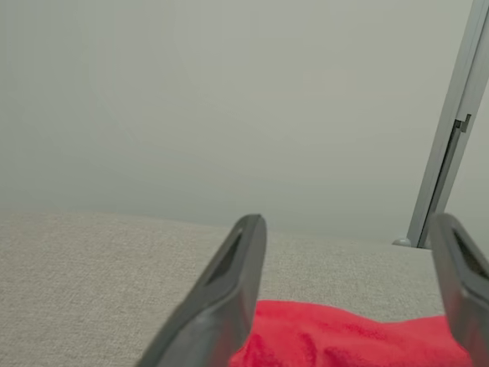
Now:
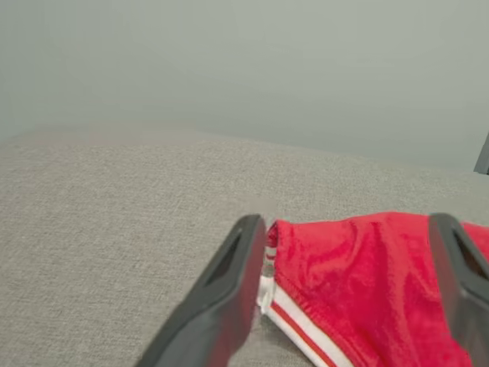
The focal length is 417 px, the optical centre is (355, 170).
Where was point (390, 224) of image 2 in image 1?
[273, 314]
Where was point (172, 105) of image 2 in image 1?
[98, 183]
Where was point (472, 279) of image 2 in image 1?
on the gripper
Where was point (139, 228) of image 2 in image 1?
[24, 326]
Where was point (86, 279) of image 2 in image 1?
out of view
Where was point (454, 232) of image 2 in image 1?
on the gripper
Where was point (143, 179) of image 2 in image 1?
[40, 271]
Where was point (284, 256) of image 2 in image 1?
hidden
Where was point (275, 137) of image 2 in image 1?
[205, 213]
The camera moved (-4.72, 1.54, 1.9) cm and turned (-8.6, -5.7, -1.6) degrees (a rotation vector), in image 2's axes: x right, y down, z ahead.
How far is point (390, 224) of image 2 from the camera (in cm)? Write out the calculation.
Same point in image 1: (273, 314)
Lens distortion: small
Corrected for the turn = (273, 314) rotated by (8.6, 5.7, 1.6) degrees = (315, 244)
Parallax in x = 315 - 390 = -75 px
Pixels from centre = 315 - 355 = -40 px
Depth = (focal length * move right - pixels from centre * move ahead) / parallax = (417 * (-4.72) - (-40) * 1.9) / (-75) = (-1968.24 - (-76)) / (-75) = -1892.24 / (-75) = 25.2 cm
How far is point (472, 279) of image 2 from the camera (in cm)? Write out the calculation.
Same point in image 1: it moves with the camera, so can't triangulate
Depth ~ 8.1 cm
